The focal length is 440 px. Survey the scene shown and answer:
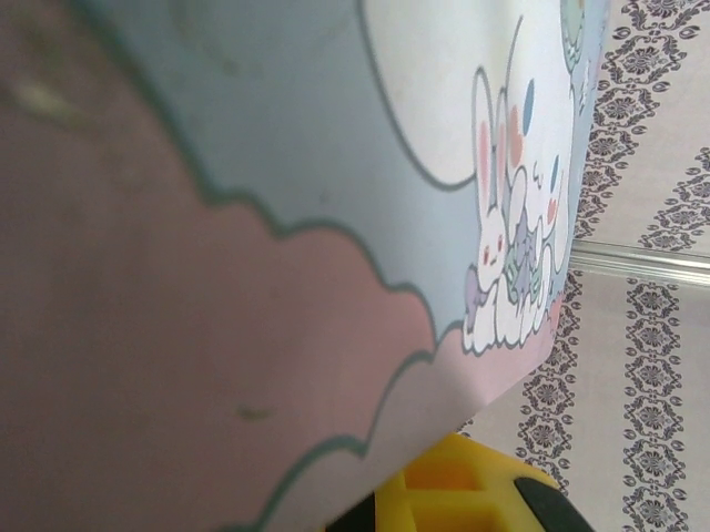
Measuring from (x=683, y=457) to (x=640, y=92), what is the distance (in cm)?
46.5

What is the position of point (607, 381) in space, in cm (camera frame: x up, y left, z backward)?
(-16.3, -37.7, -62.7)

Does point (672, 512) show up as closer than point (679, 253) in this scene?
Yes

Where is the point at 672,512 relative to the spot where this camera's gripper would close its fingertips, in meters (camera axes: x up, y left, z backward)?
(-0.269, -0.405, -0.446)

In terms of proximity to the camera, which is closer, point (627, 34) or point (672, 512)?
point (627, 34)

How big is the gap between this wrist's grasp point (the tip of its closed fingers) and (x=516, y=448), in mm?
605

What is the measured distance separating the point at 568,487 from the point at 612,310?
0.27m

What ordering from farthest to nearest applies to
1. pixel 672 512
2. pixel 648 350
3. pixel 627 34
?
pixel 648 350 > pixel 672 512 > pixel 627 34

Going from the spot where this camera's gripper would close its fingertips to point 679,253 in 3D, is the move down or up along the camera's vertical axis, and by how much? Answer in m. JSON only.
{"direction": "up", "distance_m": 0.060}

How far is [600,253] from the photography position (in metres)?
0.70

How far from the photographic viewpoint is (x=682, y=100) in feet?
1.51

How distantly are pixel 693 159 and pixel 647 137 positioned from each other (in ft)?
0.21

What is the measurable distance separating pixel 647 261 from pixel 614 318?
109mm

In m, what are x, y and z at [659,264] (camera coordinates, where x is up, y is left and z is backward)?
(0.008, -0.489, -0.676)

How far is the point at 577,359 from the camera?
0.65 m

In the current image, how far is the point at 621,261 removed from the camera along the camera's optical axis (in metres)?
0.69

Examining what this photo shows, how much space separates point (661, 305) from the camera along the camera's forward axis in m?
0.66

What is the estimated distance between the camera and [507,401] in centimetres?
63.9

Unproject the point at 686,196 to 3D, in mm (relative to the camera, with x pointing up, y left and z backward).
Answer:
(96, -447, -569)

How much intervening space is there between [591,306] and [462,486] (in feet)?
2.35

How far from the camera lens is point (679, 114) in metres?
0.47

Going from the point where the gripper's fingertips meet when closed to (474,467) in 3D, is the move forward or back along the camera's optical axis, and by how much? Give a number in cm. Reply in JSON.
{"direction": "back", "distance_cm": 2.6}

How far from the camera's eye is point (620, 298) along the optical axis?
2.231 ft

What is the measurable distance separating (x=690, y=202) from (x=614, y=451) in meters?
0.35

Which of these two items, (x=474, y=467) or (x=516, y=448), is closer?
(x=474, y=467)

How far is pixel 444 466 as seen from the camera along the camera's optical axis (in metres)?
0.07

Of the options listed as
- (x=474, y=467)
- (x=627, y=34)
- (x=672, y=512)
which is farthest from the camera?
(x=672, y=512)
